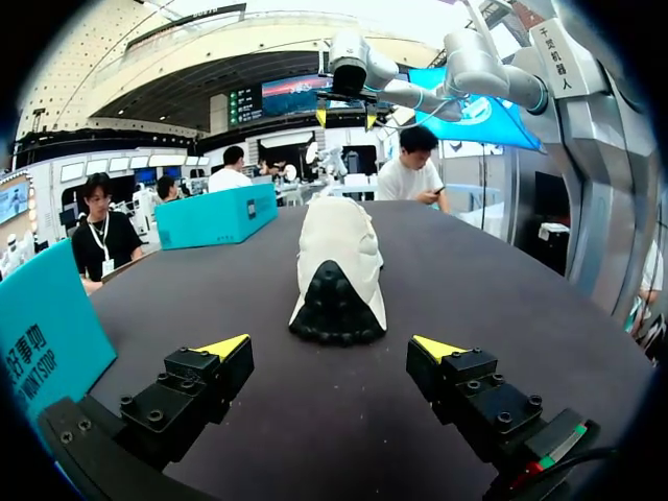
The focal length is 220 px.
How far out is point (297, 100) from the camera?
17.748 ft

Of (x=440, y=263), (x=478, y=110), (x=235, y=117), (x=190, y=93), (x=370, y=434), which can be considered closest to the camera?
(x=370, y=434)

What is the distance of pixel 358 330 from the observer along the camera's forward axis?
0.584 ft

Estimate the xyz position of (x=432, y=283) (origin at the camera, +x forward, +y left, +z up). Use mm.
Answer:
(275, -136, -37)

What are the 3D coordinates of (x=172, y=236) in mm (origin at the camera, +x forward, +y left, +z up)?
(519, 462, 56)

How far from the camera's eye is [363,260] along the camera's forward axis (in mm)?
169

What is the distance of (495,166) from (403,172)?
2.542 m

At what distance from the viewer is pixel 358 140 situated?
6.380 meters

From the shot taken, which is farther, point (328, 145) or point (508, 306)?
point (328, 145)

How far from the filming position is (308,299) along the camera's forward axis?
0.172 metres

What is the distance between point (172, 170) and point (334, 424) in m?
7.964

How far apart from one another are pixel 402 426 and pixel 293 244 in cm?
41.6

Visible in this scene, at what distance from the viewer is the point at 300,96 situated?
210.03 inches

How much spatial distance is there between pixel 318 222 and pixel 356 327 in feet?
0.298

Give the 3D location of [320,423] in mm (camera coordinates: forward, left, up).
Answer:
(113, 7, -108)

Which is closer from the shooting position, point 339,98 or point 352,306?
point 352,306

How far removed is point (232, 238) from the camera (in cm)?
52.0

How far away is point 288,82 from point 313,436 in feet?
24.300

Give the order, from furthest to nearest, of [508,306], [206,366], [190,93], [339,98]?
[190,93] → [339,98] → [508,306] → [206,366]

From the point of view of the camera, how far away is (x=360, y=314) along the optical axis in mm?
174

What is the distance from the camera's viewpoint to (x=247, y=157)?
21.264 feet

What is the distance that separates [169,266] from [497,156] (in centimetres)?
384.9

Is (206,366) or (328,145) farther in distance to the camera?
(328,145)
